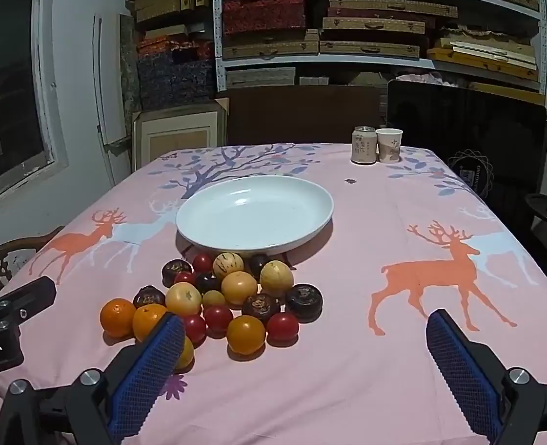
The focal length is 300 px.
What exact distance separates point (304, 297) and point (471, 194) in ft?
1.48

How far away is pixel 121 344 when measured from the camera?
11.27 inches

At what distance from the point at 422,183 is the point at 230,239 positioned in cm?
43.6

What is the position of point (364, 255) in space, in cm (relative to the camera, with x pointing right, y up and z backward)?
(12.7, -4.6, -40.4)

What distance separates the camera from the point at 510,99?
3.712ft

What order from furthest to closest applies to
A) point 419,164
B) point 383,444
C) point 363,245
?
point 419,164
point 363,245
point 383,444

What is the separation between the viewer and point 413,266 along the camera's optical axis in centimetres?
36.8

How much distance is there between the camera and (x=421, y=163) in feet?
2.34

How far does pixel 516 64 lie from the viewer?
107.0 centimetres

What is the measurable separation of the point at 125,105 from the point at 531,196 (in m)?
2.47

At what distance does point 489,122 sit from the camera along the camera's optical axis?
48.26 inches

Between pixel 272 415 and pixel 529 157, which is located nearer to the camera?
pixel 272 415

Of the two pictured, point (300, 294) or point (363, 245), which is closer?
point (300, 294)

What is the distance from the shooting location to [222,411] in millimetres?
217

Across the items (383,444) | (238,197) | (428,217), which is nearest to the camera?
(383,444)

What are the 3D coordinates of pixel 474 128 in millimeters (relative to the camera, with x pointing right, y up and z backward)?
(1038, 508, -1262)

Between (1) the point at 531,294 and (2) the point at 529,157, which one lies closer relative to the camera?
(1) the point at 531,294

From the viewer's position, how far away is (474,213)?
460 millimetres

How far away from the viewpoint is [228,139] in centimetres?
166.5

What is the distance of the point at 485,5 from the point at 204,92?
1801mm

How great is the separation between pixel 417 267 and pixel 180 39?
81.54 inches

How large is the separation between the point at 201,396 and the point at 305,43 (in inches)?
63.07

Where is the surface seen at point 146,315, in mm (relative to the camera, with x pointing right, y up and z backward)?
(-133, -94, -280)
